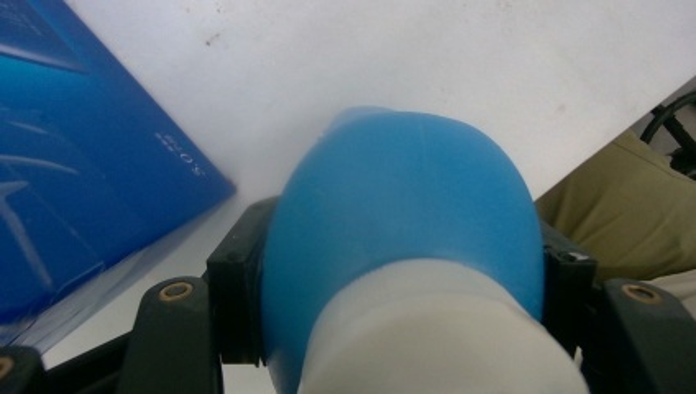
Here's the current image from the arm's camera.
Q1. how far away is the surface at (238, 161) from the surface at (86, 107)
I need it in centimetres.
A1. They're about 9 cm apart.

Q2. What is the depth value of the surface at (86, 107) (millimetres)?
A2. About 163 mm from the camera.

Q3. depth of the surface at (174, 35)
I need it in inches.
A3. Around 9 in.

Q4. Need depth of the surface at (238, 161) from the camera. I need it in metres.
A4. I'd say 0.24 m.

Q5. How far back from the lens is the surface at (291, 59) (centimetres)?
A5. Its depth is about 23 cm.

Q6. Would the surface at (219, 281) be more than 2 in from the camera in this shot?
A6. Yes.

